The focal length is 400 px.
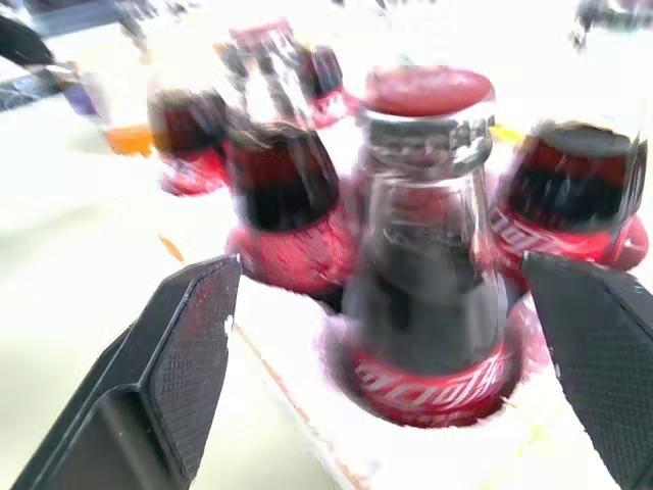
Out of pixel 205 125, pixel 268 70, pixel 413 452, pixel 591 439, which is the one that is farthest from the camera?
pixel 205 125

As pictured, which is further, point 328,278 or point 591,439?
point 328,278

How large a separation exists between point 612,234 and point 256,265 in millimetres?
139

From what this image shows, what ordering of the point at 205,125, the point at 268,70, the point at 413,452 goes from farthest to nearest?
the point at 205,125 > the point at 268,70 > the point at 413,452

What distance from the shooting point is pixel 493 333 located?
116mm

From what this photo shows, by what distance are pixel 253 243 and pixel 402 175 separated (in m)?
0.090

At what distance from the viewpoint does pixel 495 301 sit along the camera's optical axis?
0.118 meters

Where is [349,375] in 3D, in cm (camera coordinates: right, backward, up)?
(0.9, -13.4, -4.4)

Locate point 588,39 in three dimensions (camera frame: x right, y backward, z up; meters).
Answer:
(0.083, -0.125, 0.064)

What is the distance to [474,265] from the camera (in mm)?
111

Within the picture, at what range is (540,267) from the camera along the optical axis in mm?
95

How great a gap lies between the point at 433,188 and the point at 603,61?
0.085 metres

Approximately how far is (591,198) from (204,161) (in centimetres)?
19.0

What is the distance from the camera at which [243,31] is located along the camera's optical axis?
0.495 feet

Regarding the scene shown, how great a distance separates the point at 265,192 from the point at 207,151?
8.8cm

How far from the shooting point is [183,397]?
6.6cm

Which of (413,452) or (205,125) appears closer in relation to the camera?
(413,452)

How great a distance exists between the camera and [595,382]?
0.241ft

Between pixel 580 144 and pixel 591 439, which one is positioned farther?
pixel 580 144

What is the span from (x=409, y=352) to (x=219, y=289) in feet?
0.197

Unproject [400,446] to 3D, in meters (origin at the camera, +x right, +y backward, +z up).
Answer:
(0.021, -0.107, -0.054)

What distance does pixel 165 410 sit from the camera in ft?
0.200

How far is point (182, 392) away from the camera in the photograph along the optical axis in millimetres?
66
